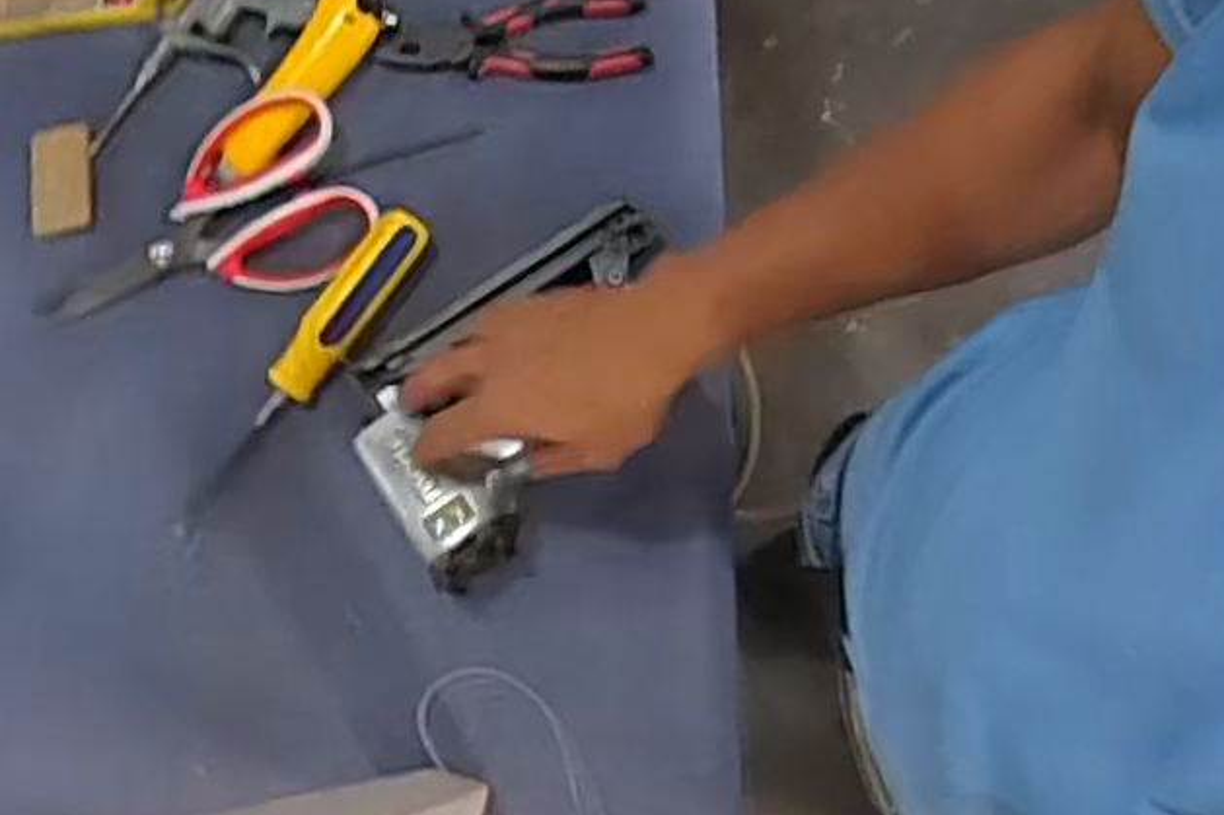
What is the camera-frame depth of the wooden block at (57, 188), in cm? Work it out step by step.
Edge pixels: (61, 124), (61, 236)
True size across the line of sight: about 6.3 cm
Size in pixels = 236 - 124 = 112 px
Focal length: about 1320 px
Distance = focal length * true size / size in pixels = 1320 * 6.3 / 112 = 74.2 cm
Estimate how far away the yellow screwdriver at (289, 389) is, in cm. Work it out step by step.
Edge pixels: (417, 216), (179, 534)
True size across the line of sight: about 21.2 cm
Size in pixels = sqrt((417 - 179)^2 + (534 - 216)^2) = 397 px
Distance = focal length * true size / size in pixels = 1320 * 21.2 / 397 = 70.5 cm
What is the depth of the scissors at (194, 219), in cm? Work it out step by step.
Edge pixels: (284, 92), (71, 320)
True size across the line of sight: about 17.2 cm
Size in pixels = sqrt((284 - 71)^2 + (320 - 92)^2) = 312 px
Distance = focal length * true size / size in pixels = 1320 * 17.2 / 312 = 72.8 cm
